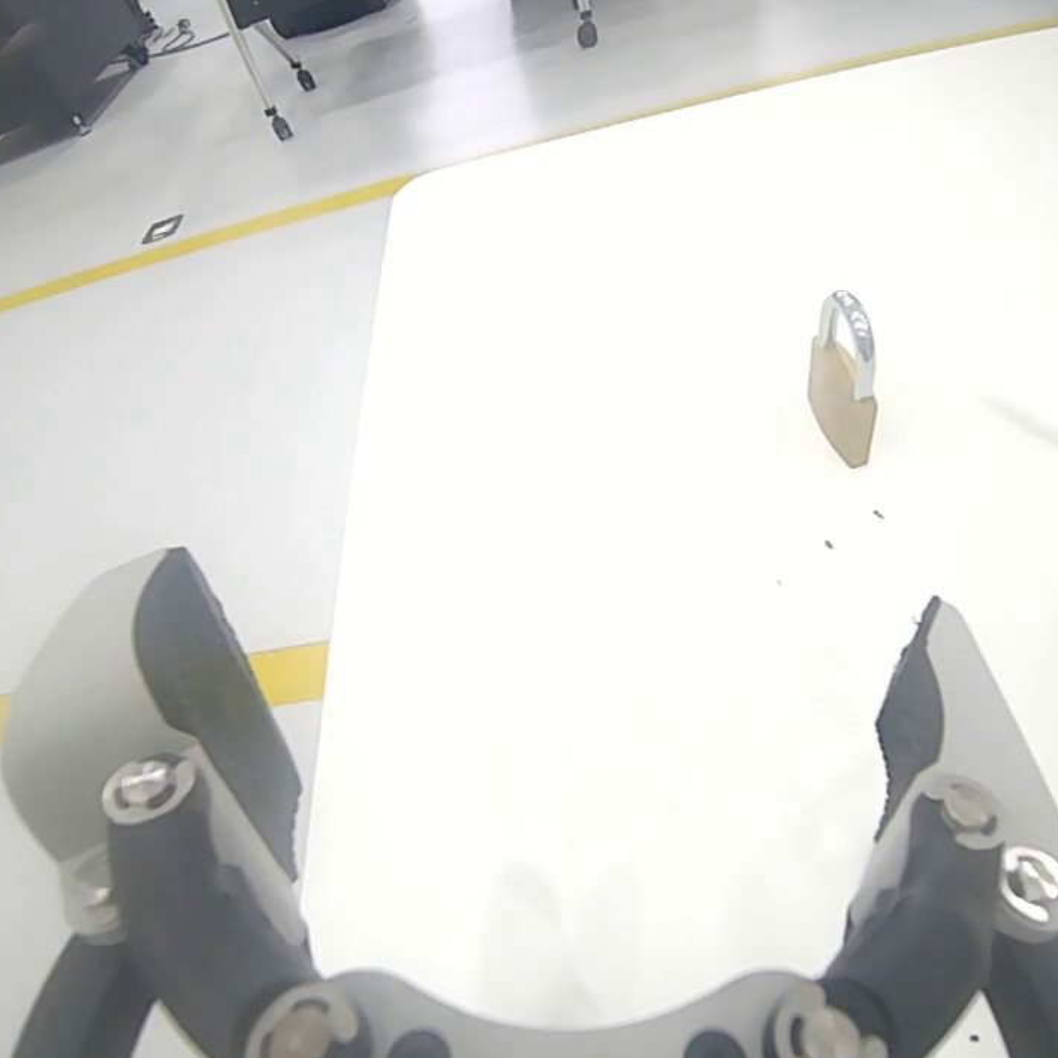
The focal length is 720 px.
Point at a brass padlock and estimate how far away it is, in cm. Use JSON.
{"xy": [838, 379], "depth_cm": 26.6}
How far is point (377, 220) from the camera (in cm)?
186.1
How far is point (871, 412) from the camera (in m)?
0.263
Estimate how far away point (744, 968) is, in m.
0.206
